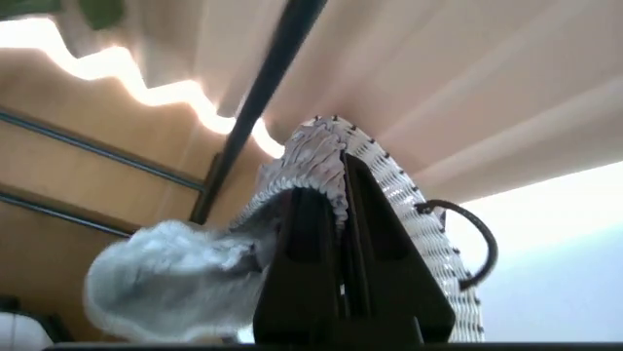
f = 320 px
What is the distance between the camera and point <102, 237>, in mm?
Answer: I'd estimate 634 mm.
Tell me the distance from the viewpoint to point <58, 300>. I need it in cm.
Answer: Depth: 58.6 cm.
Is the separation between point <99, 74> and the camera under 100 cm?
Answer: yes
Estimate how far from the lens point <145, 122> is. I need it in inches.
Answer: Depth: 28.1 in.
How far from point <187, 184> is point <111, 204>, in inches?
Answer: approx 6.1 in
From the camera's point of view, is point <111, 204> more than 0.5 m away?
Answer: yes
